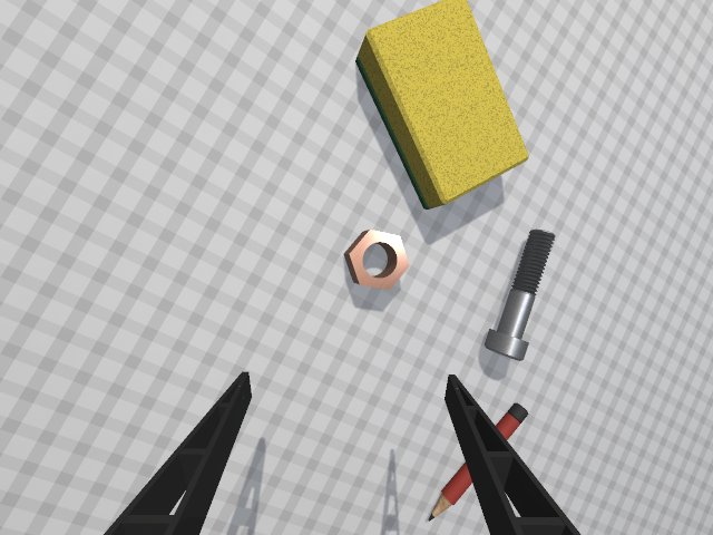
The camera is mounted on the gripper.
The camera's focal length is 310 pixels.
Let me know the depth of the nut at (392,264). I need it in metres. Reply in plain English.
It's 0.189 metres away.
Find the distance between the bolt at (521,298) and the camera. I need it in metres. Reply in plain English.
Looks like 0.202 metres.
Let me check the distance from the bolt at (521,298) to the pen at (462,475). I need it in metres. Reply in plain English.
Approximately 0.125 metres.
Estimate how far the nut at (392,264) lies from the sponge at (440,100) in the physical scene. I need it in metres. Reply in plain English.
Best guess: 0.095 metres.
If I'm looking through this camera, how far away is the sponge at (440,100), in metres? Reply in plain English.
I'd estimate 0.174 metres.
